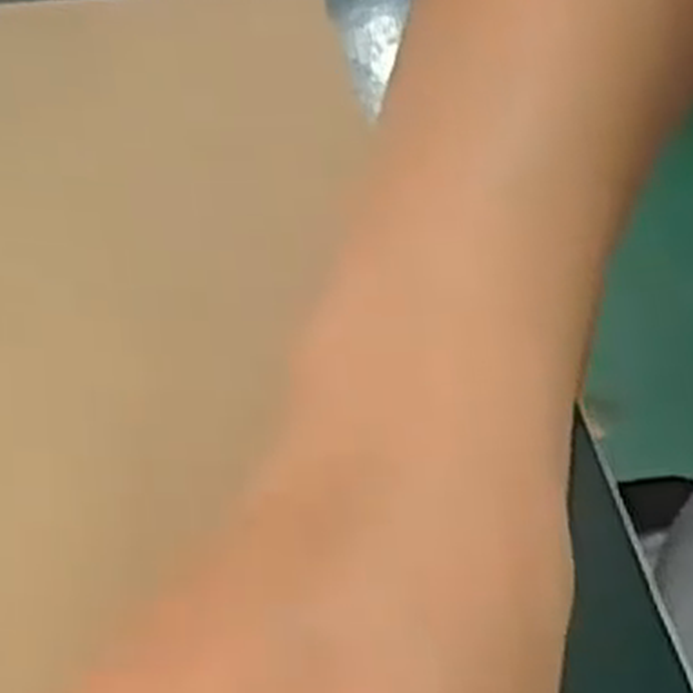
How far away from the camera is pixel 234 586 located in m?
0.196

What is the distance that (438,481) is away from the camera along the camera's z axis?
20.8cm

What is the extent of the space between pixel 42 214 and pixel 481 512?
0.497ft

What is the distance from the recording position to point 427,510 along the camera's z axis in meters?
0.201

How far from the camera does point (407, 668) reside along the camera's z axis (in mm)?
177

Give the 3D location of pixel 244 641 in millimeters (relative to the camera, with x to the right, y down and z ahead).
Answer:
(-14, 39, 178)

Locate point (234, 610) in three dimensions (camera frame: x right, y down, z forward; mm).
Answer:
(-16, 37, 189)

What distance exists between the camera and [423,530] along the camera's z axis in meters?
0.197

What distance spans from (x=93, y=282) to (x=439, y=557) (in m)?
0.137

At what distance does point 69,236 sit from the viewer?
0.308 meters

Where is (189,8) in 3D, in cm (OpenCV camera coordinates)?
(-4.2, -9.0, 35.1)

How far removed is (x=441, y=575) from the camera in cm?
19.1

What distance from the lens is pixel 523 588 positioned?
19.9 cm

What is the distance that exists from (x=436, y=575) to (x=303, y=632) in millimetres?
23

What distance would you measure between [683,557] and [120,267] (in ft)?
0.525

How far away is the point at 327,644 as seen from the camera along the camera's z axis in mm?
176
